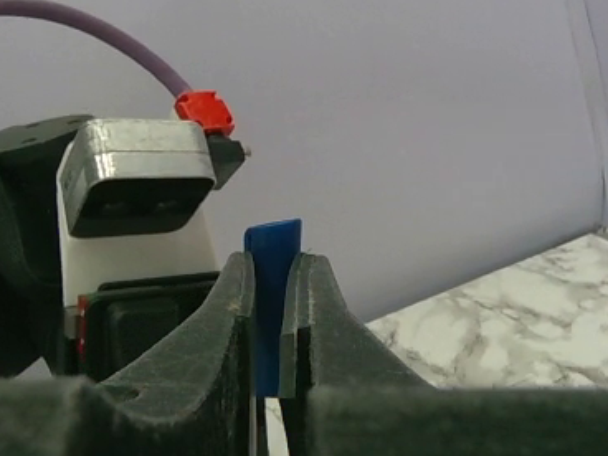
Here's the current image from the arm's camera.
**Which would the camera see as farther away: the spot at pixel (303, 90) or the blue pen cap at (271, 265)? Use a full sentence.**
Between the spot at pixel (303, 90) and the blue pen cap at (271, 265), the greater distance from the camera belongs to the spot at pixel (303, 90).

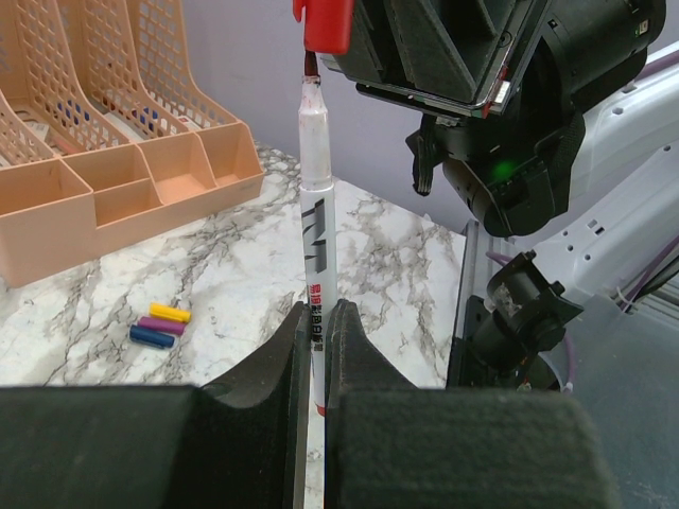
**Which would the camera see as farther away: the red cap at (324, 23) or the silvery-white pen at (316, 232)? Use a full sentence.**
Between the red cap at (324, 23) and the silvery-white pen at (316, 232), the greater distance from the camera belongs to the silvery-white pen.

